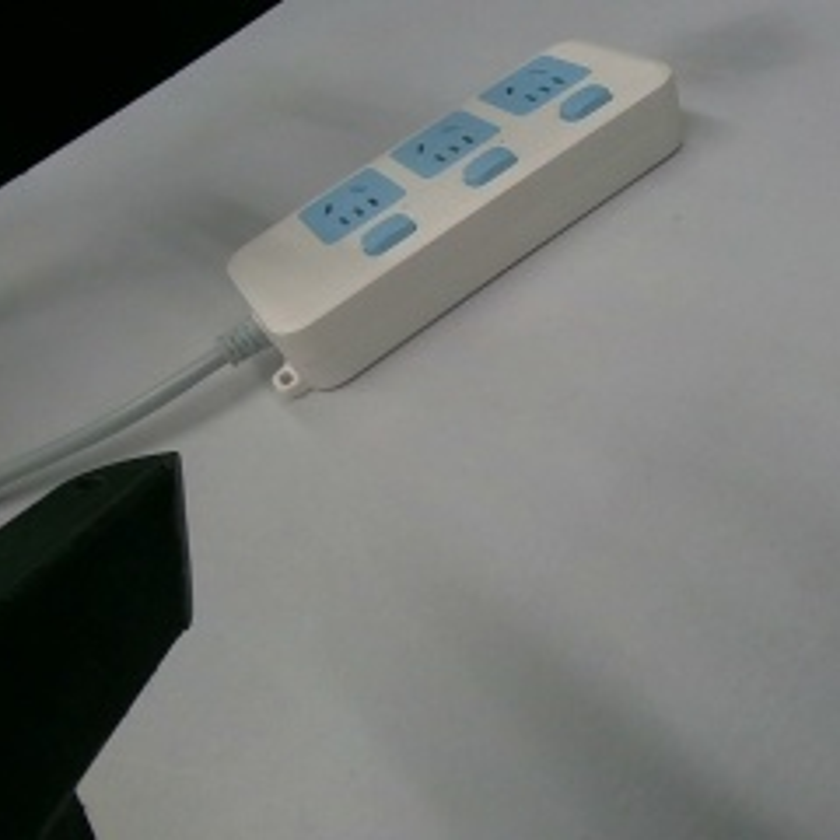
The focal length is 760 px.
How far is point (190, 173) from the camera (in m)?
0.429
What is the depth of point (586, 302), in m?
0.242
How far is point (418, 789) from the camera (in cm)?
16.4
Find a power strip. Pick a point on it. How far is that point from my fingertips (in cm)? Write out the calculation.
Where the fingertips would meet: at (534, 463), depth ≈ 11.2 cm
Power strip: at (358, 267), depth ≈ 24.7 cm
Forward = object depth - fingertip depth = 24.7 - 11.2 = 13.5 cm
Right of the fingertips ≈ -4.6 cm
Down from the fingertips ≈ -5.6 cm
Distance = √(forward² + right² + down²) = √(13.5² + (-4.6)² + (-5.6)²) = 15.3 cm
